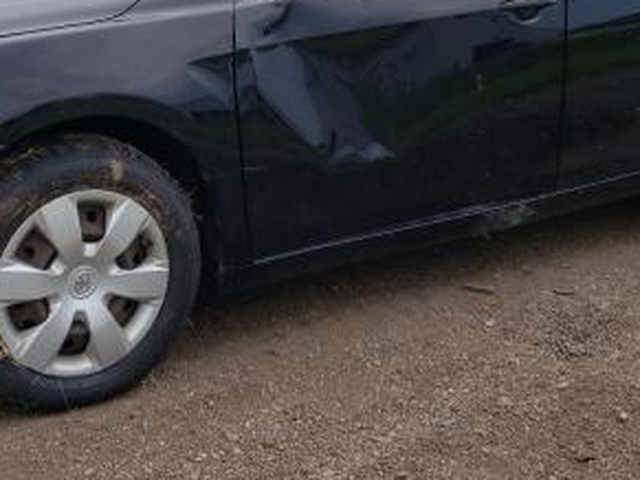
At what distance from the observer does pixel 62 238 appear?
3.23m

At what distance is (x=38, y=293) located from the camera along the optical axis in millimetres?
3217

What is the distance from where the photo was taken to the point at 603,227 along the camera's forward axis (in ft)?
17.0

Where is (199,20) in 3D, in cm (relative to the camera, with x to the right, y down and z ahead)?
(-33, -61, 345)

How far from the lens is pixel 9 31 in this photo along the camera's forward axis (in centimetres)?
321

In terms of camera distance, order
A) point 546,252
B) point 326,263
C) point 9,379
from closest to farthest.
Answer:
point 9,379, point 326,263, point 546,252

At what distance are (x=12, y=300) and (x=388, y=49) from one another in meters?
1.36

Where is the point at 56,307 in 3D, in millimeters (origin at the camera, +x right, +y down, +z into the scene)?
(-689, 176, 3266)

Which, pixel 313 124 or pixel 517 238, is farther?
pixel 517 238

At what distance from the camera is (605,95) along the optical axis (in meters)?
4.38

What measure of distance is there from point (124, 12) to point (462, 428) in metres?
1.43

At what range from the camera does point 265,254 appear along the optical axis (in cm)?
368

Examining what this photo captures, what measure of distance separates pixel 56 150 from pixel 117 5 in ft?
1.54

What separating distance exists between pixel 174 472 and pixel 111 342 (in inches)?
17.8

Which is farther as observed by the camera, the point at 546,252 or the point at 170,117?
the point at 546,252

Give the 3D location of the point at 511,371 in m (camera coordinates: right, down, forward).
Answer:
(0.55, 0.38, 3.74)

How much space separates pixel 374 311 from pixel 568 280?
0.77 meters

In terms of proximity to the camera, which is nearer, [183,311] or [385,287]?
[183,311]

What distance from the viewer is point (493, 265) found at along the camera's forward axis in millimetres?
4673

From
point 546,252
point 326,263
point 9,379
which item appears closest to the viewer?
point 9,379

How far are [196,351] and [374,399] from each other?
63cm

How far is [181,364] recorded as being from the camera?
3.74m

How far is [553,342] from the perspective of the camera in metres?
3.96
